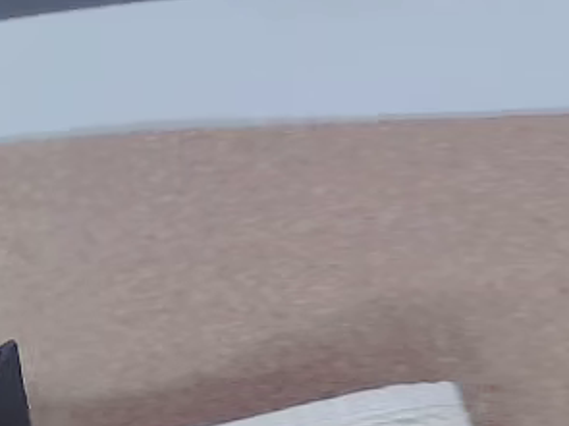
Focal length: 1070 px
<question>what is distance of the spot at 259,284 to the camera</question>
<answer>30.7 cm</answer>
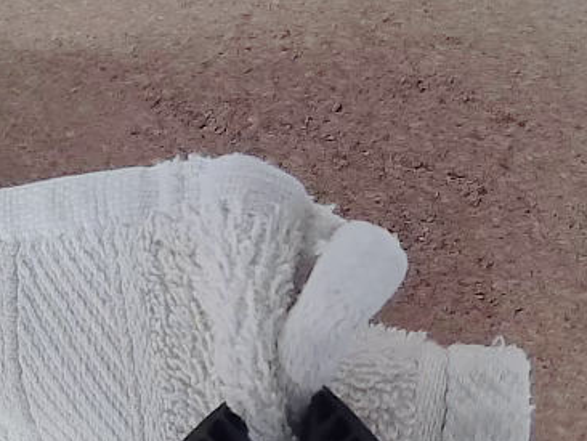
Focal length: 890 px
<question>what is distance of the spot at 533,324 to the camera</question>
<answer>16.3 cm</answer>
